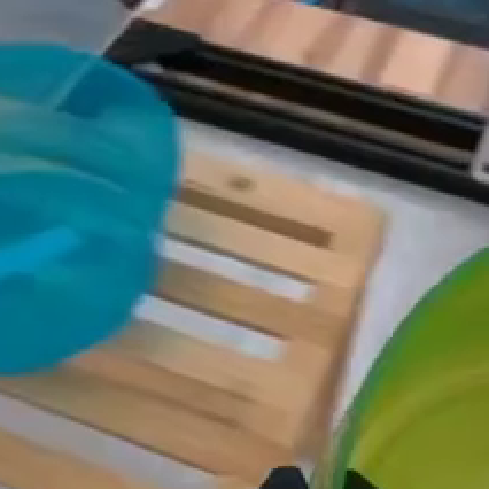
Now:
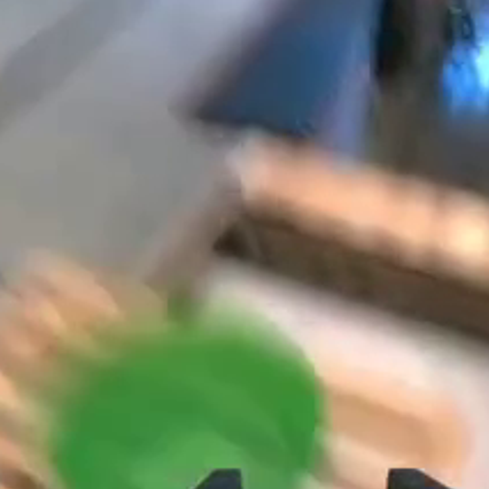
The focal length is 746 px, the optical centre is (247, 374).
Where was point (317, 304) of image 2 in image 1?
[231, 139]
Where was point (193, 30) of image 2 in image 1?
out of view
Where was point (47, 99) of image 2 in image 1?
out of view
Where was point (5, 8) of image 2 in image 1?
out of view
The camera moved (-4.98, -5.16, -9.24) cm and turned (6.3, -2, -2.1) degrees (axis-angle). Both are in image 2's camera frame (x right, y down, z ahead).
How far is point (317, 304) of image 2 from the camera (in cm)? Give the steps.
Match in image 1: (231, 139)
Lens distortion: small
Without the rotation = (231, 139) rotated by (-6.3, 2, 2.1) degrees = (264, 227)
Parallax in y = 227 − 304 = -77 px
Pixels from centre = 227 − 374 = -147 px
Depth = (focal length × move down − pixels from centre × move ahead) / parallax = (746 × (-5.16) − (-147) × (-9.24)) / (-77) = (-3849.36 − 1358.28) / (-77) = -5207.64 / (-77) = 67.6 cm
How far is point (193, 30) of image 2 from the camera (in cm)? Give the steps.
Match in image 1: out of view, so can't triangulate
Estimated depth ≈ 278.7 cm
